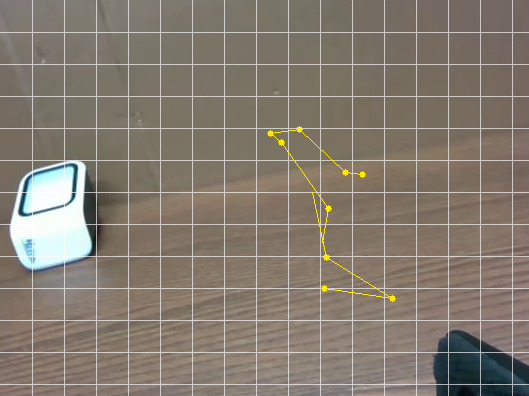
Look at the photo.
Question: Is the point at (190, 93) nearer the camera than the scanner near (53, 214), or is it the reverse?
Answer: Closer: the scanner near (53, 214)

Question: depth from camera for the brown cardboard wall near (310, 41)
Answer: I'd estimate 56.3 centimetres.

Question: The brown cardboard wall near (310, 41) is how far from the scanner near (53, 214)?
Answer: 38.0 centimetres or so.

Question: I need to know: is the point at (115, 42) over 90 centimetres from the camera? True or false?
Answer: False.

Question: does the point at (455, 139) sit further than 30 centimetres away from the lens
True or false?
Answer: True.

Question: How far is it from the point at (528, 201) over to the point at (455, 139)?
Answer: Roughly 18.4 centimetres in a straight line.

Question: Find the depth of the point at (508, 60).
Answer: Estimated at 58.2 centimetres.

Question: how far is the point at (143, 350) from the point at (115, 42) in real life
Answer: About 39.2 centimetres apart.

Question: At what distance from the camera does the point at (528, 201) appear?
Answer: I'd estimate 46.6 centimetres.

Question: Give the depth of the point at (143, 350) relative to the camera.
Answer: Maybe 36.6 centimetres.

